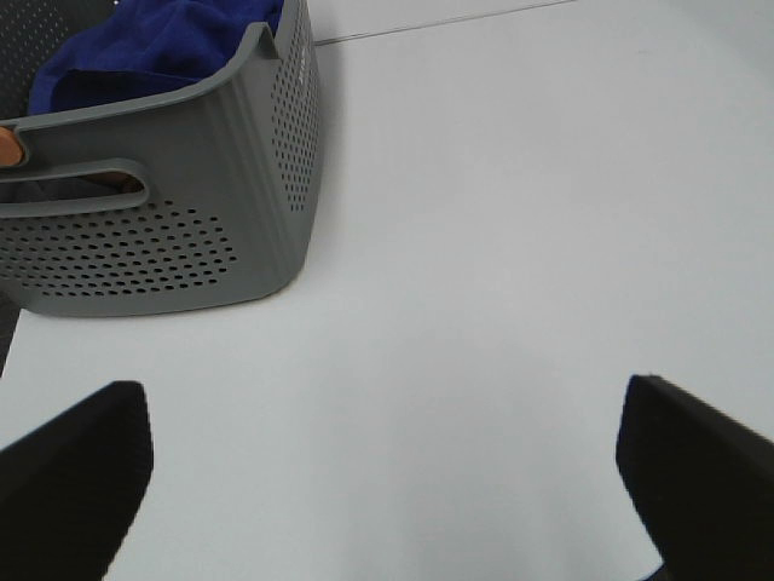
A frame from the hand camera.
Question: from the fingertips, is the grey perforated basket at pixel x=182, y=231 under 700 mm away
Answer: yep

